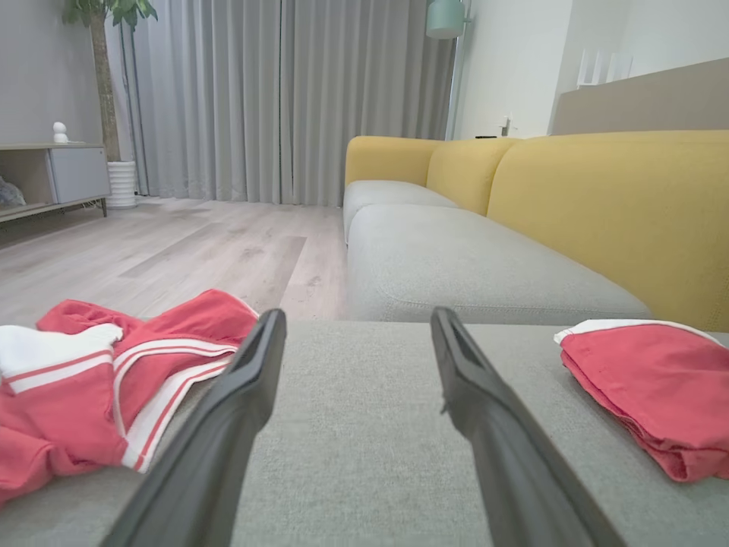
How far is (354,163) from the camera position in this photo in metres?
2.878

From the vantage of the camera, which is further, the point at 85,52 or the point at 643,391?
the point at 85,52

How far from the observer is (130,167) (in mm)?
2850

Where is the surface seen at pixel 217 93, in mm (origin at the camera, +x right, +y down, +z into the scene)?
(-1334, -1631, 3386)

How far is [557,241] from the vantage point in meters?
1.128

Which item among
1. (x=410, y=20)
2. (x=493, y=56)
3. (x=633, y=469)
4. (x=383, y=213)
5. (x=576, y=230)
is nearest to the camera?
(x=633, y=469)

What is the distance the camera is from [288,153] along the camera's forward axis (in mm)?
3581

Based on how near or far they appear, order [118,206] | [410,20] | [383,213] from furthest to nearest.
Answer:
[410,20] → [118,206] → [383,213]

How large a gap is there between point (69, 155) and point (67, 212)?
69.8cm

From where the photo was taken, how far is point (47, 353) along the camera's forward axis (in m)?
0.250

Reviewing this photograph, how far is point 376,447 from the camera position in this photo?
25.9 cm

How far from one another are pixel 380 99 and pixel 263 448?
3.702 m

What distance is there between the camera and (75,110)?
2.672 metres

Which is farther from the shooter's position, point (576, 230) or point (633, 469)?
point (576, 230)

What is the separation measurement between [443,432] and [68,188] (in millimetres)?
2740

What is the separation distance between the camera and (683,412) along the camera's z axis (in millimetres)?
267

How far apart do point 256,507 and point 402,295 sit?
0.499m

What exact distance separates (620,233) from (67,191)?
2.767 metres

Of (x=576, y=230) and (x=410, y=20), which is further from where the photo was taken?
(x=410, y=20)

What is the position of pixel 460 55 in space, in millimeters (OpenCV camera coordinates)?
(840, -1913, 3323)

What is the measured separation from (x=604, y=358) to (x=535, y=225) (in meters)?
1.050

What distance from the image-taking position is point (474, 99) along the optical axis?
2878mm

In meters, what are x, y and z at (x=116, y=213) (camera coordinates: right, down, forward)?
(-1.869, -0.451, 2.750)
